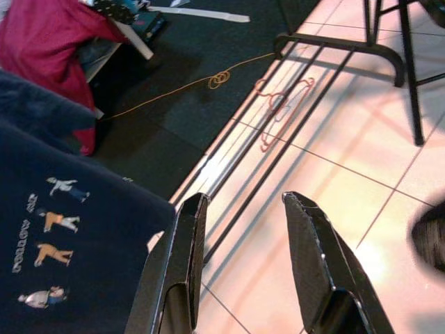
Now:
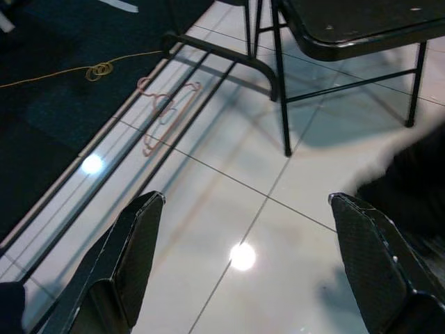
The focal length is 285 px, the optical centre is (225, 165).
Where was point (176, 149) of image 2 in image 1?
[292, 144]
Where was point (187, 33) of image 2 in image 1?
[298, 31]
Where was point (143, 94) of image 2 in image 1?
[260, 94]
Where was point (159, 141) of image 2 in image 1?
[275, 138]
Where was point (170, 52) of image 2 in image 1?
[282, 52]
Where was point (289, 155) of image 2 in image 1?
[421, 144]
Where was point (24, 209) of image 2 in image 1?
[166, 199]
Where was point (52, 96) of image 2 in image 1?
[183, 105]
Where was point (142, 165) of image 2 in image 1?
[260, 161]
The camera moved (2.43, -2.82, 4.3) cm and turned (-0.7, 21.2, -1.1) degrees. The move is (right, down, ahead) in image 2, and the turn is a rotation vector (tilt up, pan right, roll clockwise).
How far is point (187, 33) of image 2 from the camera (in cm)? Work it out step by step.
Same point in image 1: (298, 31)
Lens distortion: small
With the camera's turn undone = (298, 31) rotated by (0.7, -21.2, 1.1) degrees = (193, 31)
Shift in x = 193 - 187 = 6 px, too small to triangulate
Estimated depth: about 114.4 cm
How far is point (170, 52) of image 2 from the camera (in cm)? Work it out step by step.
Same point in image 1: (282, 52)
Lens distortion: small
With the camera's turn undone = (282, 52) rotated by (0.7, -21.2, 1.1) degrees = (178, 49)
Shift in x = 178 - 170 = 8 px, too small to triangulate
Estimated depth: about 110.1 cm
